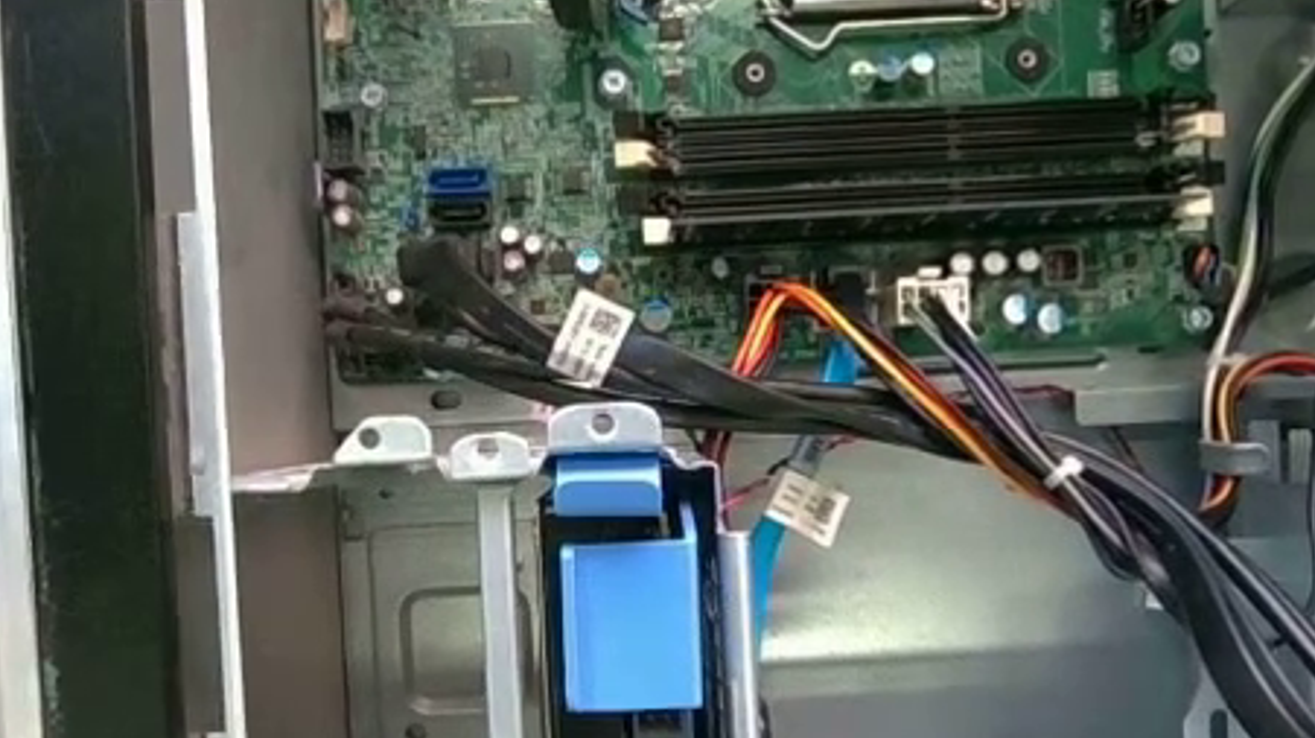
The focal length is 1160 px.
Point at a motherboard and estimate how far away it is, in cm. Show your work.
Position in the image: (701, 18)
Edge pixels: (319, 43), (1205, 43)
Size in pixels = 1205 - 319 = 886 px
True size ≈ 24.5 cm
Depth = focal length × true size / size in pixels = 1160 × 24.5 / 886 = 32.1 cm
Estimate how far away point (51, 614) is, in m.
0.16
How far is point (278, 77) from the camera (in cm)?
28.0
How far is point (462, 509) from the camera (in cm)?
33.3
